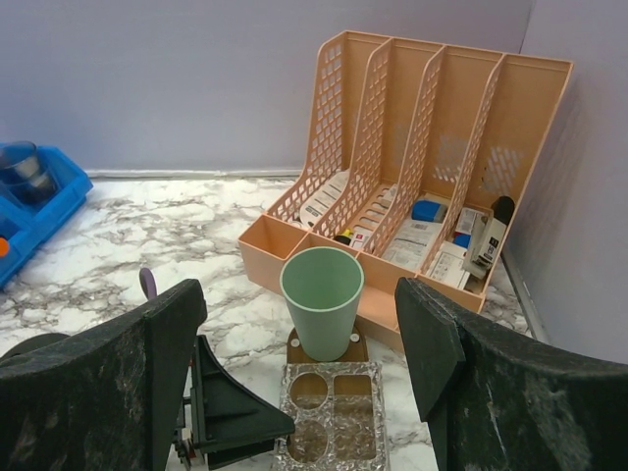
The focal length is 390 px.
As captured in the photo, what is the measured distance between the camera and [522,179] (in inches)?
23.45

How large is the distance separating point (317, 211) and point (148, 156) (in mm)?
408

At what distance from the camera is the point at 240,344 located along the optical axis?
1.718 ft

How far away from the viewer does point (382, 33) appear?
2.090 feet

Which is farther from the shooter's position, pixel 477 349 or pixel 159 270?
pixel 159 270

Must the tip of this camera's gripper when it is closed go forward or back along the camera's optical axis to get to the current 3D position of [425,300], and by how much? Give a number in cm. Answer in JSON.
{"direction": "back", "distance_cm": 3.5}

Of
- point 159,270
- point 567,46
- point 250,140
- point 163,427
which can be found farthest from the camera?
point 250,140

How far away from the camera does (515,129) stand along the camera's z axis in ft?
1.824

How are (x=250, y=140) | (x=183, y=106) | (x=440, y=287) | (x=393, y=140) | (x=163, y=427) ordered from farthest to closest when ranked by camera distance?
(x=250, y=140) > (x=183, y=106) > (x=393, y=140) > (x=440, y=287) > (x=163, y=427)

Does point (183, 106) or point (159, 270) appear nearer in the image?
point (159, 270)

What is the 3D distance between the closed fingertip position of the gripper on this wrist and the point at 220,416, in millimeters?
236

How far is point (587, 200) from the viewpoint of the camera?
476mm

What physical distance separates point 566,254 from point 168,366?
1.828 feet

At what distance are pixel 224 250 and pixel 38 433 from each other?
1.980 feet

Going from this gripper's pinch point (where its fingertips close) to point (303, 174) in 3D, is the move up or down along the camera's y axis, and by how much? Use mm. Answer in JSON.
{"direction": "up", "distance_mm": 123}

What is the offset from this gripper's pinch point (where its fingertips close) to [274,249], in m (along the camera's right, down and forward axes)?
(-0.060, 0.001, 0.470)

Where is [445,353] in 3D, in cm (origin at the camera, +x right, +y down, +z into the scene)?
(3.2, 2.9, 9.5)

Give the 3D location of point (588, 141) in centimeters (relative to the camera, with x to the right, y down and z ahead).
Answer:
(33.9, -11.9, 47.4)

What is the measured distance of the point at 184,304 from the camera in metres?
0.127

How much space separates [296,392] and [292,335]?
0.251 ft

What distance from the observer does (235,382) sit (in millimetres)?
350

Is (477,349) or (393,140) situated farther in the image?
(393,140)

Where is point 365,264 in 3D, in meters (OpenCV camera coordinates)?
(0.067, 0.037, 0.524)

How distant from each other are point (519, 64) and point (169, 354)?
55.9cm

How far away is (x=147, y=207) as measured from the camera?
2.452ft

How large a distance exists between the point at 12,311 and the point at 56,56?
1.460ft

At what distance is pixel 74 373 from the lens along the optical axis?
6.9 centimetres
